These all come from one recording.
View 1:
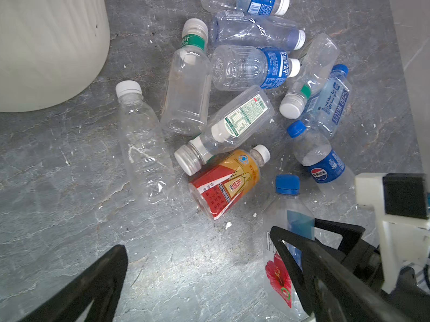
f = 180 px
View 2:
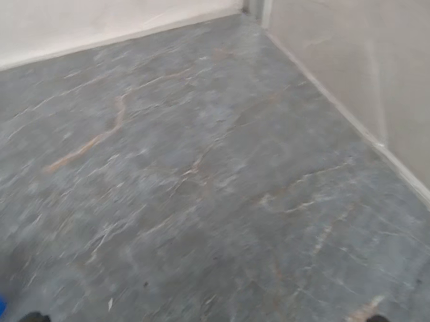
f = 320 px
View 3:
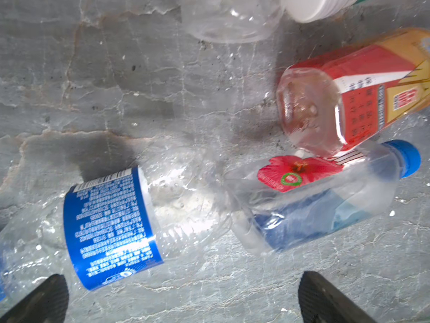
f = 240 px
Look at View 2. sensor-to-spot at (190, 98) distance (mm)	343
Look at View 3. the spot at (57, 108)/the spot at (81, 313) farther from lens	spot at (81, 313)
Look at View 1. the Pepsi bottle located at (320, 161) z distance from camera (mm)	318
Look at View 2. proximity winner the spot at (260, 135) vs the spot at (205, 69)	spot at (260, 135)
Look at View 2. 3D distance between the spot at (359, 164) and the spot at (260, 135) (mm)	94
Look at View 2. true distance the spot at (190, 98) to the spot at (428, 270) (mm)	251
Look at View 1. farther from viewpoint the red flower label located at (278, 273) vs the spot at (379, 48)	spot at (379, 48)
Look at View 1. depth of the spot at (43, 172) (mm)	226
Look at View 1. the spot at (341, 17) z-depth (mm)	442
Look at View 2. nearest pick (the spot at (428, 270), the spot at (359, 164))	spot at (428, 270)
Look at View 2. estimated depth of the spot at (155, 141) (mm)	308
